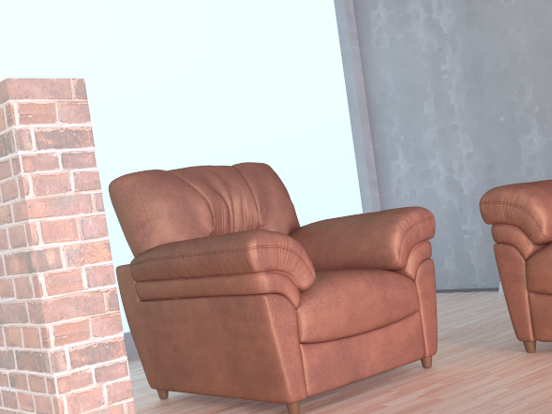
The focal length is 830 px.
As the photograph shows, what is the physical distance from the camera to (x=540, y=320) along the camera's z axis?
311 cm

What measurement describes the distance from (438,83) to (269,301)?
327 cm

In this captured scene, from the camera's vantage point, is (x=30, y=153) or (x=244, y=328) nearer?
(x=30, y=153)

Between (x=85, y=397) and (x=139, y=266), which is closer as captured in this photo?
(x=85, y=397)

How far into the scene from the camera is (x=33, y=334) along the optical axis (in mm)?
1983

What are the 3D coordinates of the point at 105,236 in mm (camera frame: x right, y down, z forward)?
(-422, 74, 2052)

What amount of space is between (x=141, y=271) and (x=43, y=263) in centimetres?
116

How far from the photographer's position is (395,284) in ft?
9.90

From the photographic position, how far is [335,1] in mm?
6023

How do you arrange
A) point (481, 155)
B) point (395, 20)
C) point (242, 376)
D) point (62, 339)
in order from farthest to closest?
point (395, 20)
point (481, 155)
point (242, 376)
point (62, 339)

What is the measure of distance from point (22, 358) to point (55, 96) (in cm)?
65

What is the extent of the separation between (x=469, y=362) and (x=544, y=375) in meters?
0.41

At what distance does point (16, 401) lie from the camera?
83.0 inches

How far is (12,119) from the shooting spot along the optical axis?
1.93 metres

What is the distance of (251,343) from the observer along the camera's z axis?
2.72 meters

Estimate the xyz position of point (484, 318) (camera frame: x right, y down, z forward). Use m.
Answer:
(1.06, 0.57, 4.21)

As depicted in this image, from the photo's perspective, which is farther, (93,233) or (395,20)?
(395,20)

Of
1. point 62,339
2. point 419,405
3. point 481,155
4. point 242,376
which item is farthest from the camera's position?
point 481,155

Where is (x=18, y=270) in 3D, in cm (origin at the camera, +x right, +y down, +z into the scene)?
(-62, 15, 201)

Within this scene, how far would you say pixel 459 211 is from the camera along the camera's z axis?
18.0 ft

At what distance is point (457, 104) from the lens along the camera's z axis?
5.42m

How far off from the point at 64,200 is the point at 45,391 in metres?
0.46

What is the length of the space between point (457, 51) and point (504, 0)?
0.43 metres
